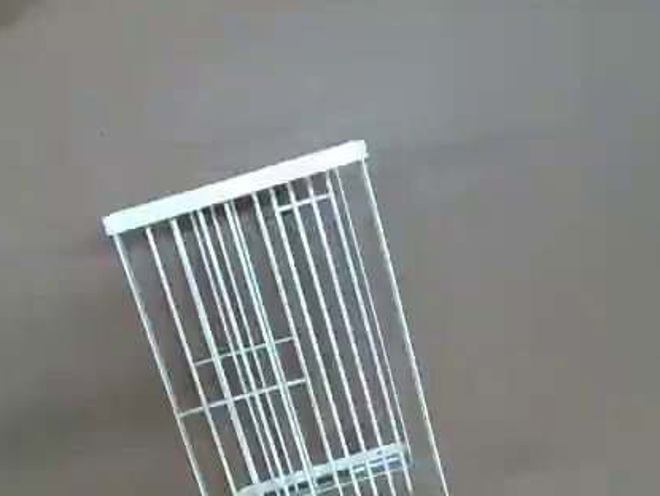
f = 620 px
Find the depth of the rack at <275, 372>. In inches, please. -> 22.8
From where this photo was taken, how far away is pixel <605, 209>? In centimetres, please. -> 61.5
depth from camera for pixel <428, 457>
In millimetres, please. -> 616
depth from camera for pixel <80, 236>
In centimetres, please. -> 55.3
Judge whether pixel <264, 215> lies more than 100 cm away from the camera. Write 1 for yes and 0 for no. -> 0
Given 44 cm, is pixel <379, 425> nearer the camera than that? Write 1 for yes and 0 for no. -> 0
